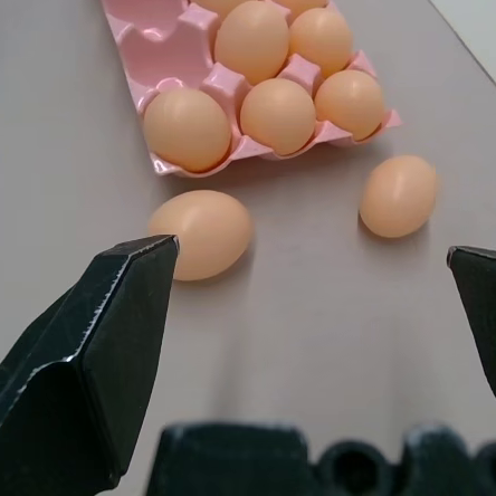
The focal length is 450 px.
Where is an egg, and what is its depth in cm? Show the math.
Position in the image: (212, 222)
Edges: (182, 193), (225, 269)
Apparent size = √((225 − 182)² + (269 − 193)²) = 87 px
Physical size ≈ 3.7 cm
Depth = focal length × physical size / apparent size = 450 × 3.7 / 87 = 19.1 cm
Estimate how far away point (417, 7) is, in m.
0.355
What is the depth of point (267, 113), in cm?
21.0
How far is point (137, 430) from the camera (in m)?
0.073
